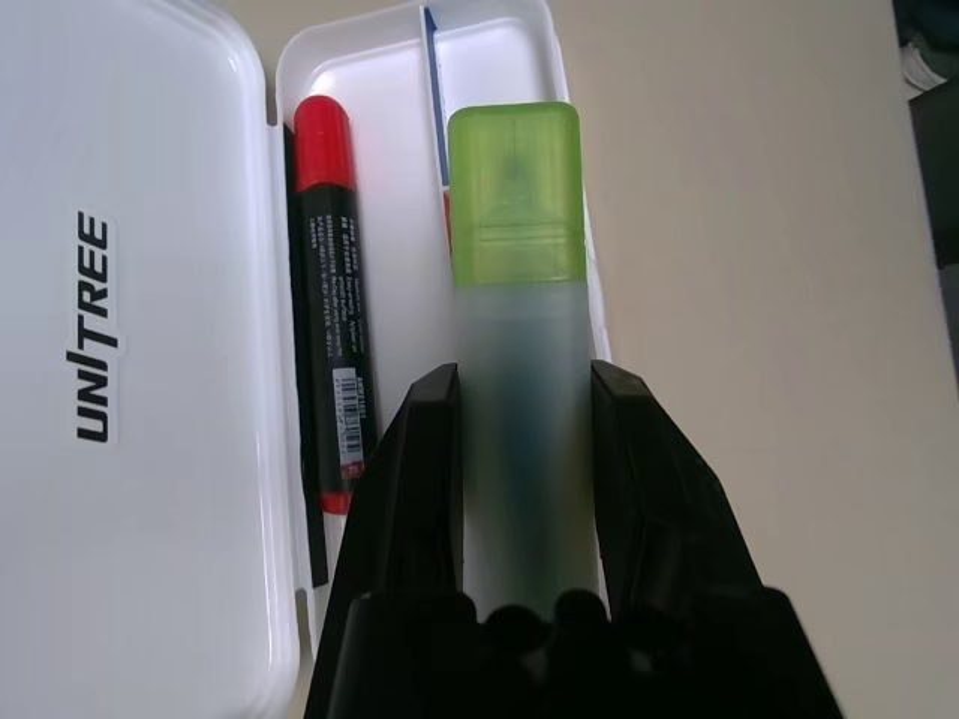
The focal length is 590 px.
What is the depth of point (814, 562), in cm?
14.8
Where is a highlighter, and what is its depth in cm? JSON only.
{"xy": [517, 315], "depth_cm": 10.5}
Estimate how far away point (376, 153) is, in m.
0.182
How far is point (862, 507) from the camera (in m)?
0.148
